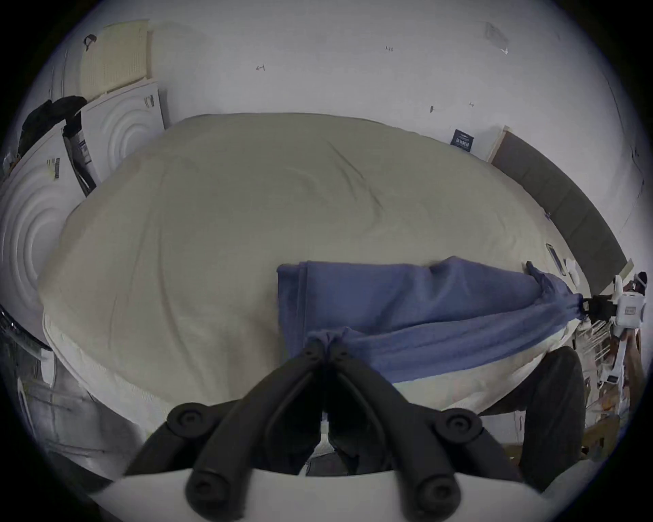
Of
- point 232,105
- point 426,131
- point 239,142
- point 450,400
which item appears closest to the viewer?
point 450,400

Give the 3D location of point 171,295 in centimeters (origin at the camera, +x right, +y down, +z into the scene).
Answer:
(-17.0, 3.7, 16.5)

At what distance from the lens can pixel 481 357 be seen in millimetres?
150

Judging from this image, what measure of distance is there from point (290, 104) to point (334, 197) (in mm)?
920

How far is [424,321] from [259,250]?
195 millimetres

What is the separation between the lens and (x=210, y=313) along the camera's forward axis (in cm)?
16.3

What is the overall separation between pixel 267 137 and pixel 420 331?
578mm

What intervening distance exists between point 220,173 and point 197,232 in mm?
169

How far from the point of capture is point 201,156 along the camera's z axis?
369 millimetres

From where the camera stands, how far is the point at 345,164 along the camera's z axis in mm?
387

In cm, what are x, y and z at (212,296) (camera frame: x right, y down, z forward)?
(-11.8, 3.5, 17.5)

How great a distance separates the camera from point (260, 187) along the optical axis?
0.977 ft

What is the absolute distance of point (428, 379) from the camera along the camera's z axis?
153mm

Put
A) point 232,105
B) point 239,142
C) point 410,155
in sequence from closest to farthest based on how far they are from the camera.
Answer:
point 239,142 → point 410,155 → point 232,105

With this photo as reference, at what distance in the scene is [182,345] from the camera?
13.8 centimetres

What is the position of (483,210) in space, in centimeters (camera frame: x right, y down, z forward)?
(41.5, -13.6, 39.2)

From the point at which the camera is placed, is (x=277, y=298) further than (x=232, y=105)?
No

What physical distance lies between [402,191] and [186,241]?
381 mm

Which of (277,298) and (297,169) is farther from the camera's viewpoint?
(297,169)

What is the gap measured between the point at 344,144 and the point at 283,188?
0.297 m

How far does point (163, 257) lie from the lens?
7.53 inches

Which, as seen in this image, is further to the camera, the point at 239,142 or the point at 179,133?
the point at 179,133

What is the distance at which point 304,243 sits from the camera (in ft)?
0.768
